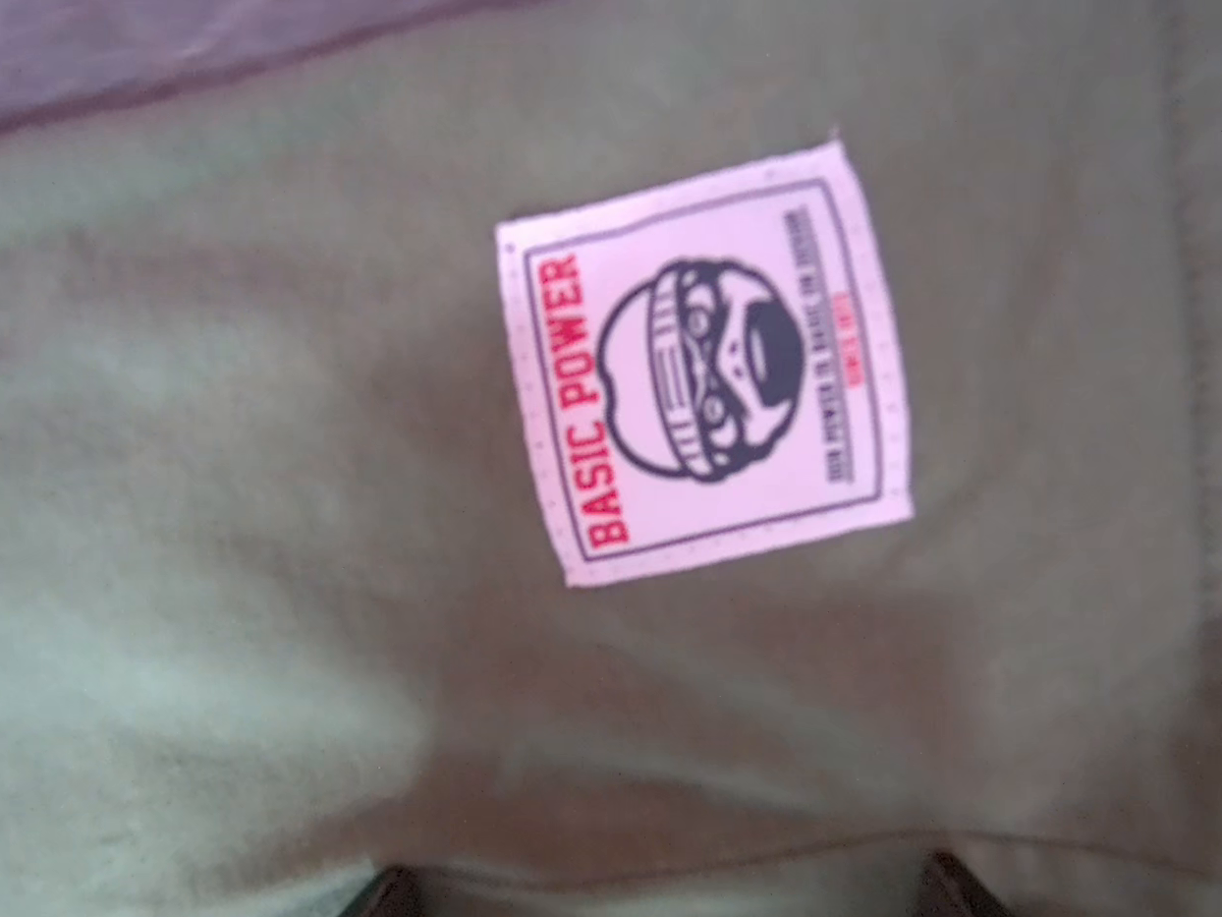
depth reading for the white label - 0.088 m
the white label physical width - 0.050 m
